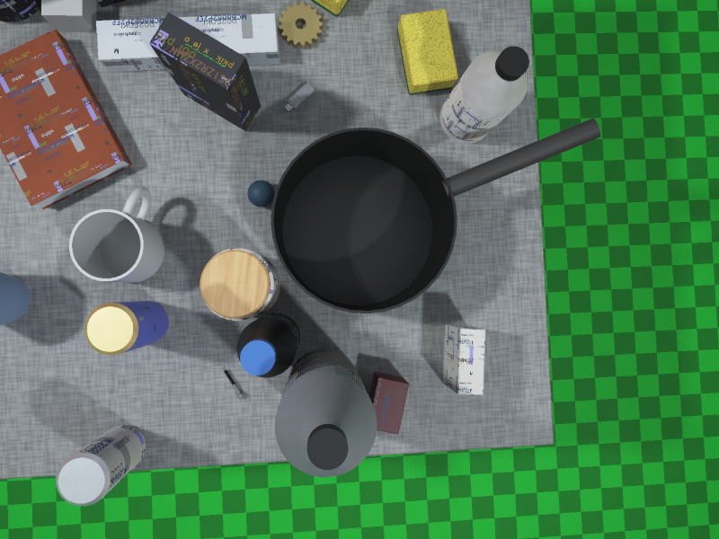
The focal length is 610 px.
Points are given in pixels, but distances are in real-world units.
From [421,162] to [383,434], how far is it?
1.106ft

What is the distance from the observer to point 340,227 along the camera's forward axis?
2.482 feet

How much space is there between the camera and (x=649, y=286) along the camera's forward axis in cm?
145.2

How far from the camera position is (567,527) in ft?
4.650

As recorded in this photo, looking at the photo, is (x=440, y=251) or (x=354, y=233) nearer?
(x=440, y=251)

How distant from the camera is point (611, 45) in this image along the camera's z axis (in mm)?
1468

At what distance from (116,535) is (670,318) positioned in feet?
4.517

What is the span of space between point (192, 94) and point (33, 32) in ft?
0.719

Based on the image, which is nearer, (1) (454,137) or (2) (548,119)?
(1) (454,137)

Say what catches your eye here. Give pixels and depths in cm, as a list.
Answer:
- pot [381,213]: 76.1 cm
- box [464,358]: 68.0 cm
- sponge [427,51]: 73.7 cm
- book [53,123]: 71.1 cm

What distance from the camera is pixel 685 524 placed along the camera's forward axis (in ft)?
4.714

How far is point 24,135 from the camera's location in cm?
70.8

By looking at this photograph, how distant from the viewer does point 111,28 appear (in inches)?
27.99

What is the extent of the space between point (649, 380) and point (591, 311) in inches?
8.49

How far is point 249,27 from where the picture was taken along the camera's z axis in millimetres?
722

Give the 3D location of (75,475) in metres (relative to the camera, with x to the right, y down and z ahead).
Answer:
(-0.281, 0.204, 0.599)

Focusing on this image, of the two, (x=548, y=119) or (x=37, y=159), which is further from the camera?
(x=548, y=119)

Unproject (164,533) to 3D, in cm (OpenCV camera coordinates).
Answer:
(-43.5, 59.0, 135.4)
